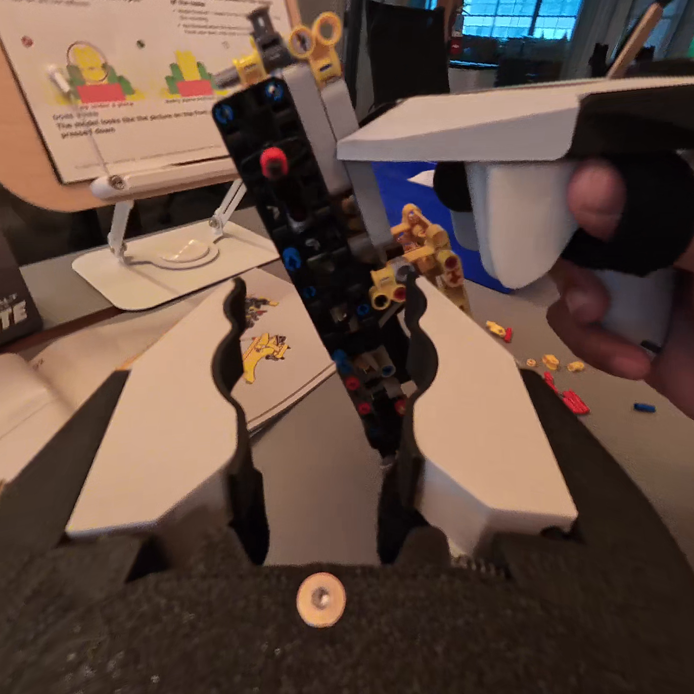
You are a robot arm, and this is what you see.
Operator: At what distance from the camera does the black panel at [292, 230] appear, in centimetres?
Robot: 13.4cm
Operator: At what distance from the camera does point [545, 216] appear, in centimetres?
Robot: 12.4cm
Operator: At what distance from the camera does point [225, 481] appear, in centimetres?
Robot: 7.0cm
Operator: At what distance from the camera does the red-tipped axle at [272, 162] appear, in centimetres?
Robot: 11.9cm
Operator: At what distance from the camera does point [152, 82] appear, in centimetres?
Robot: 34.1cm
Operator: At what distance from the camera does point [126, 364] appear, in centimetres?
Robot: 32.9cm
